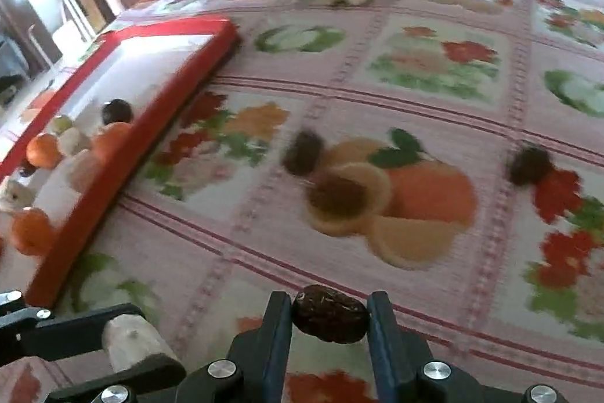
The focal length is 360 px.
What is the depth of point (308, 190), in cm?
19.1
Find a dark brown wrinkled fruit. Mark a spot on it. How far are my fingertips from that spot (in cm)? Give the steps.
Where the fingertips would meet: pixel (327, 308), depth ~ 12.9 cm
Dark brown wrinkled fruit: pixel (329, 313), depth ~ 11.3 cm
Forward = object depth - fingertip depth = 11.3 - 12.9 = -1.6 cm
Right of the fingertips ~ 0.1 cm
Down from the fingertips ~ -0.3 cm
Total distance = sqrt(forward**2 + right**2 + down**2) = sqrt((-1.6)**2 + 0.1**2 + (-0.3)**2) = 1.6 cm
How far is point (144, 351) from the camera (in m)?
0.12
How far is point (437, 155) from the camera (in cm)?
18.7
